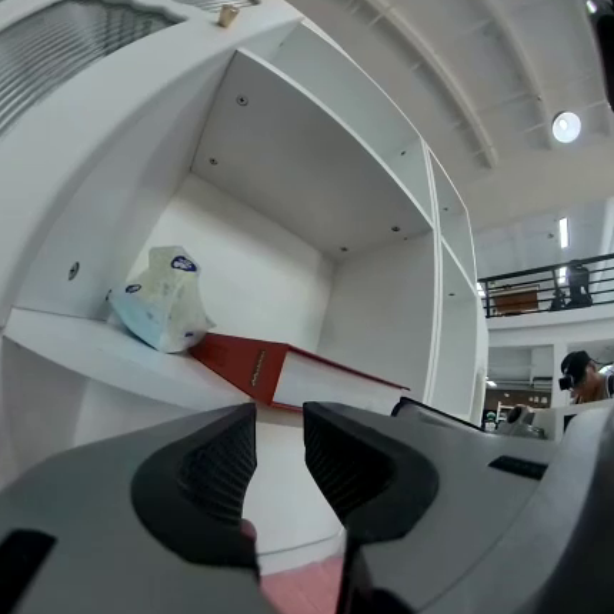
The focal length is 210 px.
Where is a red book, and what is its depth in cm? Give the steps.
Location: (282, 376)
Edges: (285, 407), (305, 352)
Size in the image = √((305 − 285)² + (407 − 352)²) = 59 px
Real size ≈ 3.4 cm
Distance = focal length × real size ÷ size in the image = 210 × 3.4 ÷ 59 = 12.1 cm
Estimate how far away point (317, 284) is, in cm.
47.5
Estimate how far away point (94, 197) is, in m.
0.11
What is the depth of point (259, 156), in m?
0.29
